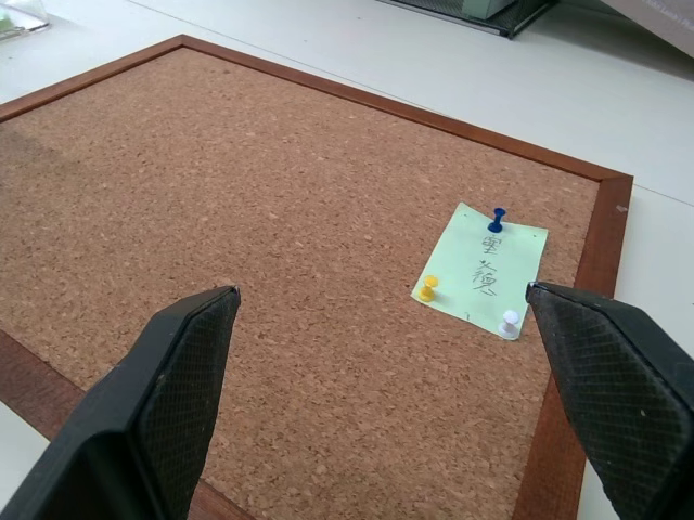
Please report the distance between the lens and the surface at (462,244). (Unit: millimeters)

219

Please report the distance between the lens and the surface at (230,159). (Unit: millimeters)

262

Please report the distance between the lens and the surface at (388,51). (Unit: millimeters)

427

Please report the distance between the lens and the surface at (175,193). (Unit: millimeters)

237

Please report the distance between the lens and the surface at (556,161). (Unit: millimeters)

280

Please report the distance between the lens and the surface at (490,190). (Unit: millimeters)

257

